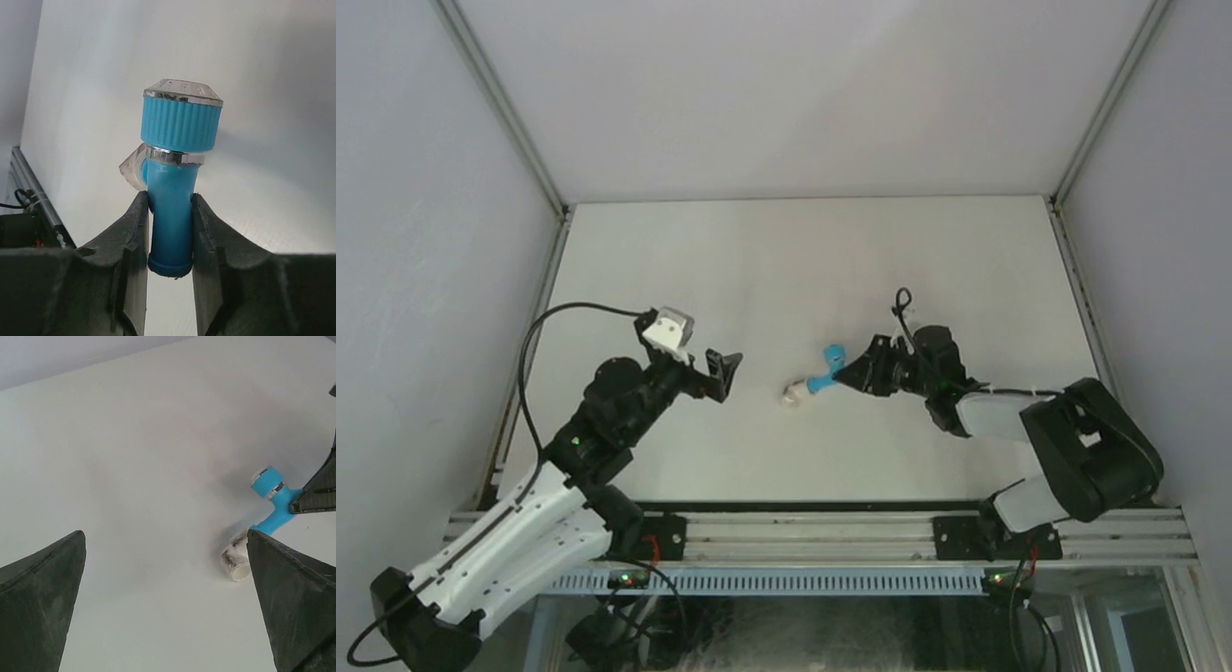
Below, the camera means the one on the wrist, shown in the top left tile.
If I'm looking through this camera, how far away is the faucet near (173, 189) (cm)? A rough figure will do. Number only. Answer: 12
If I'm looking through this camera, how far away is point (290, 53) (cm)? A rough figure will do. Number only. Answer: 17
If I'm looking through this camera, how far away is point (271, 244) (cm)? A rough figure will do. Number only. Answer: 17
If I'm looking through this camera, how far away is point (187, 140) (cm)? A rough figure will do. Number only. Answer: 12
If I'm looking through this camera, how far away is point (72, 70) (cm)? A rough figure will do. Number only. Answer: 43
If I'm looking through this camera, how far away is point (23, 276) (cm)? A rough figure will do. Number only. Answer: 3
